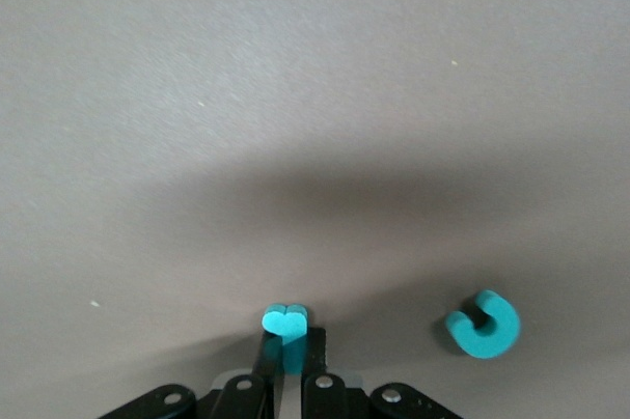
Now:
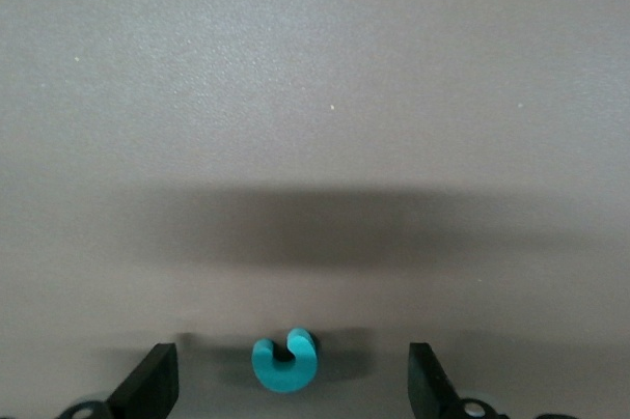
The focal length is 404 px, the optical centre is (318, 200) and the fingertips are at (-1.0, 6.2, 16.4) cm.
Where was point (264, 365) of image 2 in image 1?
[465, 335]
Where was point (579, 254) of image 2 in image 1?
out of view
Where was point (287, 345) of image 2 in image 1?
[482, 309]
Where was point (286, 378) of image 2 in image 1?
[491, 341]
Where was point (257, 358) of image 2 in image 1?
[458, 330]
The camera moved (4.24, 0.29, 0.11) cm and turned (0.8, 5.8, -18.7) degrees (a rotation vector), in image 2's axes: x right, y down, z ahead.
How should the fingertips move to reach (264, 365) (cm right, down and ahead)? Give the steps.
In image 1: (465, 335)
Lens distortion: small
Corrected for the turn = (465, 335) rotated by (-0.8, -5.8, 18.7) degrees = (371, 371)
Shift in x = 371 − 264 = 107 px
Pixels from centre = 371 − 318 = 53 px
Depth = (focal length × move right − pixels from centre × move ahead) ÷ shift = (404 × 4.24 − 53 × 0.11) ÷ 107 = (1712.96 − 5.83) ÷ 107 = 1707.13 ÷ 107 = 16.0 cm
Right of the camera = (x − centre x) × depth ÷ focal length = (264 − 318) × 16.0 ÷ 404 = -2.1 cm
Down from the camera = (y − centre y) × depth ÷ focal length = (365 − 200) × 16.0 ÷ 404 = 6.5 cm
From the fingertips = (right, down, depth) − fingertips = (-2.1, 6.5, 16.0) − (-1.0, 6.2, 16.4) = (-1.1, 0.3, -0.4) cm
If I closed now, would that point be between the fingertips? yes
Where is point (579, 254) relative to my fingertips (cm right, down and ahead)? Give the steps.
In image 1: out of view, so can't triangulate
Estimated depth ≈ 16.3 cm
Right of the camera ≈ 10.7 cm
Down from the camera ≈ 2.2 cm
From the fingertips = (right, down, depth) − fingertips = (10.7, 2.2, 16.3) − (-1.0, 6.2, 16.4) = (11.7, -4.0, -0.1) cm
If I closed now, would that point be between the fingertips? no
